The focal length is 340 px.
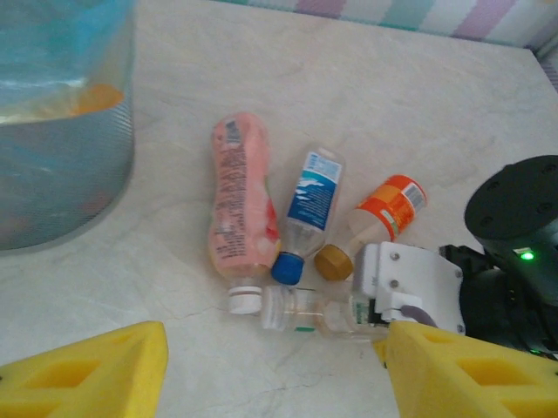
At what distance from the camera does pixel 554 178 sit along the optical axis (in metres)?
0.161

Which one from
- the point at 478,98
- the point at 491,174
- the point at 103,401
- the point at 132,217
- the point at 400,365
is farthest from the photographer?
the point at 478,98

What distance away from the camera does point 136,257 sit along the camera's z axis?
0.336m

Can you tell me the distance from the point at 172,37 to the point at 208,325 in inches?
15.41

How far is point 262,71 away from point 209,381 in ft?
1.327

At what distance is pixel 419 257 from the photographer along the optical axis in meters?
0.241

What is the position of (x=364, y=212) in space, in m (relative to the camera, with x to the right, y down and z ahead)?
(0.098, 0.003, 0.371)

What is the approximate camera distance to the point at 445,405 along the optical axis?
6.4cm

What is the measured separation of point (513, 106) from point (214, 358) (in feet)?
2.221

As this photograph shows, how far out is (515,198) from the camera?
6.76 inches

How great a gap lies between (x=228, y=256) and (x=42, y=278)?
17.1cm

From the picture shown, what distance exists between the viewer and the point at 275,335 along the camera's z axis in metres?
0.339

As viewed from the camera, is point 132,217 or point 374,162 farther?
point 374,162

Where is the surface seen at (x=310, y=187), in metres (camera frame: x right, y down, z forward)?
(0.039, -0.024, 0.360)

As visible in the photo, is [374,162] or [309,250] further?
[374,162]

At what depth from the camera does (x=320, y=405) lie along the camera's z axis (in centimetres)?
32.2

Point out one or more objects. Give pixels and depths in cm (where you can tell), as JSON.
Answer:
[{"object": "clear bottle", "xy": [307, 312]}, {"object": "orange-label bottle", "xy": [386, 211], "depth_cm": 36.9}, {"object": "pink bottle", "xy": [238, 202], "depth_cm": 32.1}, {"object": "bin wall", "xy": [61, 174]}, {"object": "blue-label bottle", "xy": [314, 198], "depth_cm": 35.4}]

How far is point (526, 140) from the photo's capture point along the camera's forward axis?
59.4cm
